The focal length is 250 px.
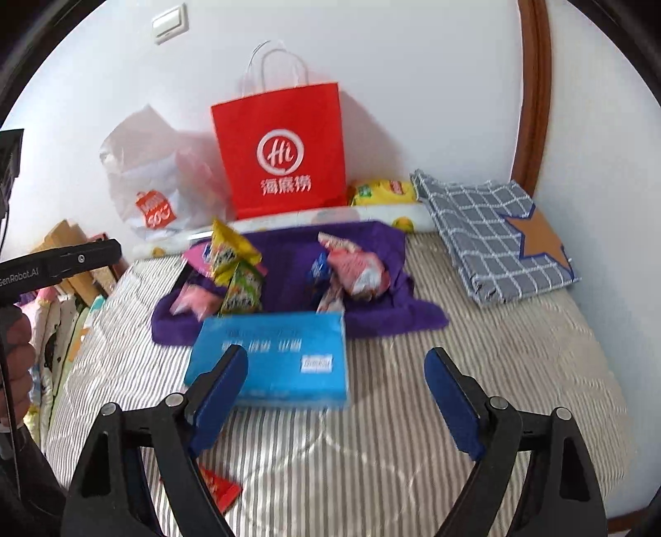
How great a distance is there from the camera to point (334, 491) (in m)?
0.165

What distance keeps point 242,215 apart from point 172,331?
28.7 centimetres

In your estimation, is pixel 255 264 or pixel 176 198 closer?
pixel 255 264

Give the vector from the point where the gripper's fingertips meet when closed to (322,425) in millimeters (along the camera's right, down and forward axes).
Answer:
(-14, 102, 87)

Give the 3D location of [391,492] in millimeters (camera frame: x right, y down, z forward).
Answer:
(48, 183, 160)

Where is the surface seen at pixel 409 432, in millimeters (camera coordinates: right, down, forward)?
(69, 143, 202)

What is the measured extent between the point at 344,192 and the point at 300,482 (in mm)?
445

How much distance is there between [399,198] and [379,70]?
0.279m

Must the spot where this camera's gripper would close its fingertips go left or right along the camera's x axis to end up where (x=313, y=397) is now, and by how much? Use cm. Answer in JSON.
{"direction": "left", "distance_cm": 2.0}

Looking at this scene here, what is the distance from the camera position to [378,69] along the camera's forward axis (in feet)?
1.206

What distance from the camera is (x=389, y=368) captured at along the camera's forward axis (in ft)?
0.847

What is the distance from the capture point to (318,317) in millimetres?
244

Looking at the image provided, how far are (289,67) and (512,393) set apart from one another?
2.053 ft

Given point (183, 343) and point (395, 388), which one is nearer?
point (395, 388)

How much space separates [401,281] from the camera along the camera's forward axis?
300mm

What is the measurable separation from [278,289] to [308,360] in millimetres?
170

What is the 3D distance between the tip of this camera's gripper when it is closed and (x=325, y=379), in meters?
0.081

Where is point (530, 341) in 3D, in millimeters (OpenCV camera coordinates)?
(254, 79, 255)

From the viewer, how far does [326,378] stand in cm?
19.7

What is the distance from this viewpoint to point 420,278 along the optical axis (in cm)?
36.1

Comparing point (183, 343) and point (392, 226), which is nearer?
point (183, 343)

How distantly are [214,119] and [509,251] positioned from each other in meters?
0.552

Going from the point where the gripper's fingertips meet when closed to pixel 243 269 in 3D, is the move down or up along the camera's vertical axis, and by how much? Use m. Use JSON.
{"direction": "up", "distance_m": 0.052}

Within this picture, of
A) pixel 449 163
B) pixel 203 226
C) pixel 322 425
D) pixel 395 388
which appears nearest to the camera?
pixel 322 425

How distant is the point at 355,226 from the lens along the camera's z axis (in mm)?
421

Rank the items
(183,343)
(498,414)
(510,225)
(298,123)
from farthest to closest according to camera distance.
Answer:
1. (510,225)
2. (298,123)
3. (183,343)
4. (498,414)

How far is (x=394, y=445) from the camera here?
7.67 inches
